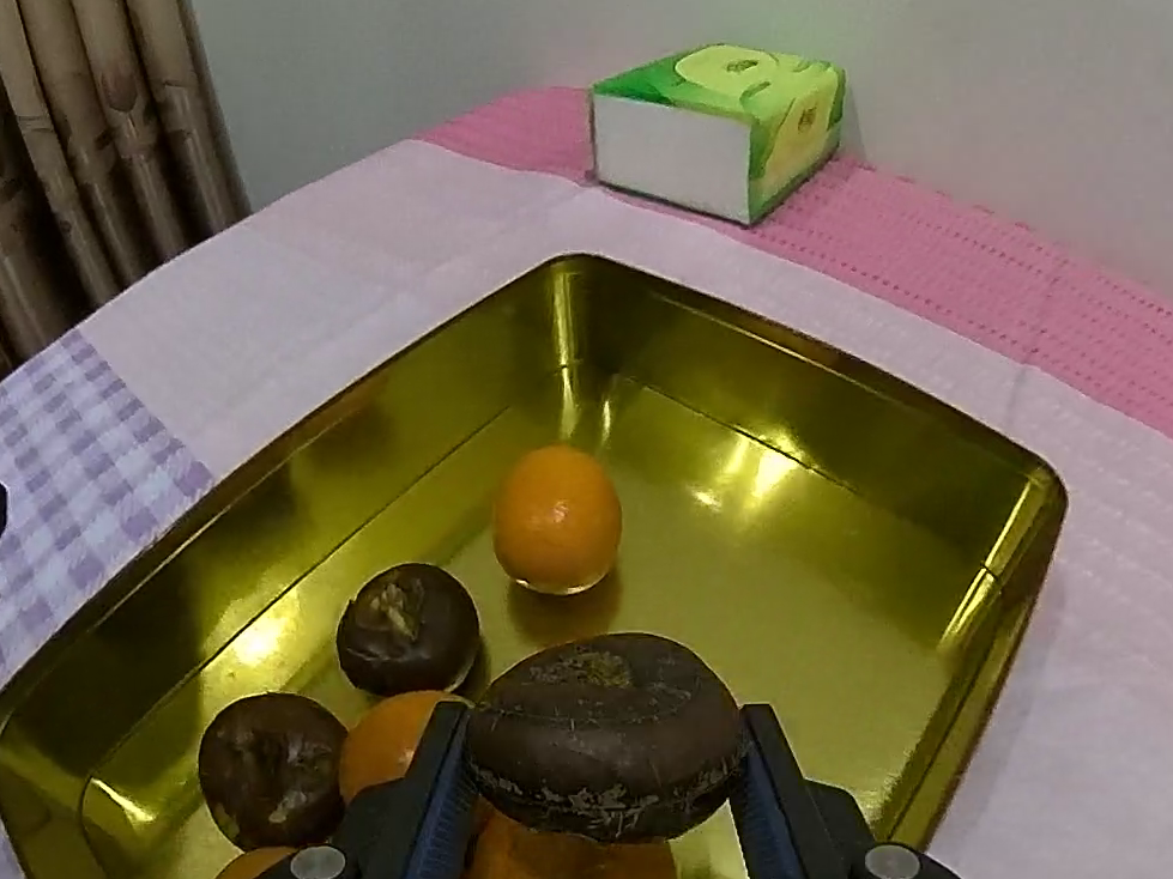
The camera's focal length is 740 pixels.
> Which would a lidar pulse from the camera bounce back from sooner: the orange @ (556,514) or the dark brown fruit @ (609,735)?
1) the dark brown fruit
2) the orange
1
> If you rotated this photo by 180 degrees, would the orange @ (556,514) be the lower of the two, compared with the dark brown fruit @ (609,735)?
1) no
2) yes
2
> If the camera's far clipping plane were pulled steadily inward, which of the orange @ (556,514) or the dark brown fruit @ (609,735) would get clipped first?
1) the dark brown fruit
2) the orange
2
> Rotate this image 180 degrees: would the orange @ (556,514) then appear lower than the dark brown fruit @ (609,735)?
1) no
2) yes
2
